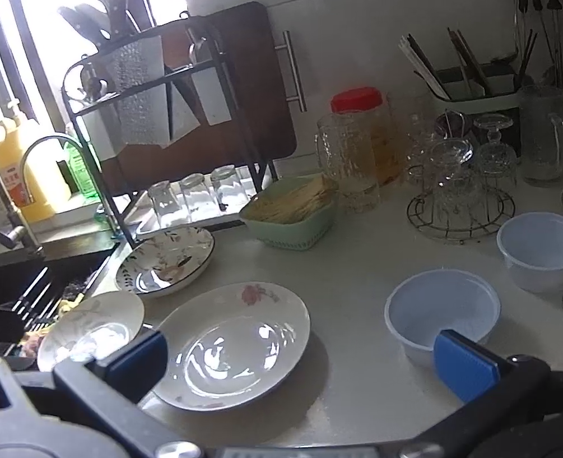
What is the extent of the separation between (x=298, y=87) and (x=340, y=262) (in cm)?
34.4

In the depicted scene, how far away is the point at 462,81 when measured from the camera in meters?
0.662

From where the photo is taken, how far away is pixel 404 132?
0.679 metres

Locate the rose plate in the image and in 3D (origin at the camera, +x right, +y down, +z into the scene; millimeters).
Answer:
[233, 345], at (-59, 141, 484)

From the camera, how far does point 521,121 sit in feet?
1.912

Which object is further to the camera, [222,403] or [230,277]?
[230,277]

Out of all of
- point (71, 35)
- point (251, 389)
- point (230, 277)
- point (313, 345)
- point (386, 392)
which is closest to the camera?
point (386, 392)

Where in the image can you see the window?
(15, 28)

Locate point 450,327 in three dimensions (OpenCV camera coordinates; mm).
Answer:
(188, 110, 421)

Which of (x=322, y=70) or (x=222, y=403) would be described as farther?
(x=322, y=70)

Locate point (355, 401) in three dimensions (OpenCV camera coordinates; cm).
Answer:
(7.2, 17.1, 37.6)

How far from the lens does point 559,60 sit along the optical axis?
0.581 meters

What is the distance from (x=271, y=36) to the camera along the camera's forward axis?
2.296 feet

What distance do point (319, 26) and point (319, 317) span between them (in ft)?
1.711

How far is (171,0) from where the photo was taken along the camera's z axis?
29.17 inches

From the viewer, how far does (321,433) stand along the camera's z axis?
35.4 centimetres

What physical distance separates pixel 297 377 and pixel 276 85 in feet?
1.683

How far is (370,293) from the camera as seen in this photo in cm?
50.5

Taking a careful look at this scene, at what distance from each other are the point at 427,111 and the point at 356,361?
451 millimetres
